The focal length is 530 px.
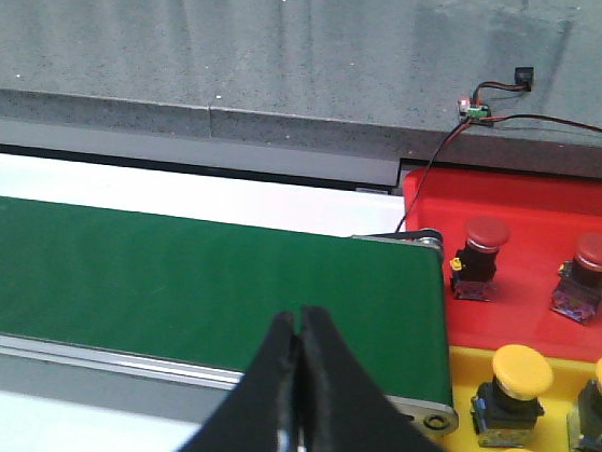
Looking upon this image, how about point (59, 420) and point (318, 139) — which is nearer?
point (59, 420)

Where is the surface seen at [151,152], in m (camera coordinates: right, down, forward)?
(-0.185, -0.091, 0.652)

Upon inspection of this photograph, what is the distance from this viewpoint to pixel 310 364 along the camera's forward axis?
9.0cm

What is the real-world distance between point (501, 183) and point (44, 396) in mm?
491

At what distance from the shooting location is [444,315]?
1.307 feet

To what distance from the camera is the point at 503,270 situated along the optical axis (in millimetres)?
531

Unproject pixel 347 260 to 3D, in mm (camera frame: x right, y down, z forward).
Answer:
(38, 28, 436)

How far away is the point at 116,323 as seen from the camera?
1.245 ft

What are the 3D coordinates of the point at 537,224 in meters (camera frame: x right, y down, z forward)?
(0.261, -0.001, 0.591)

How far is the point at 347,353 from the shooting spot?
0.094 m

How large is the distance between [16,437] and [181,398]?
12.3 cm

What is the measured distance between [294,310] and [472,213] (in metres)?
0.300

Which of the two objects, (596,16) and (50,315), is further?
(596,16)

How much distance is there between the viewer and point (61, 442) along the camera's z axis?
385mm

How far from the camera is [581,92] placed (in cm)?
64.3

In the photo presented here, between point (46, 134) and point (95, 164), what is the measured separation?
2.69 inches

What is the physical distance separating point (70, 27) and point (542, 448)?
775 millimetres

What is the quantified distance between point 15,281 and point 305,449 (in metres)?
0.380

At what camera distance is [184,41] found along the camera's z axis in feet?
2.422

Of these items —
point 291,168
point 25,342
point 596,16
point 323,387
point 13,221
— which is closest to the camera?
point 323,387

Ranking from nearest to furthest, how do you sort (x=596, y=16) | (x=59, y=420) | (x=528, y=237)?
(x=59, y=420)
(x=528, y=237)
(x=596, y=16)

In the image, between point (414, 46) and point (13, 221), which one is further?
point (414, 46)

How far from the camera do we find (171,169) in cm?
66.6
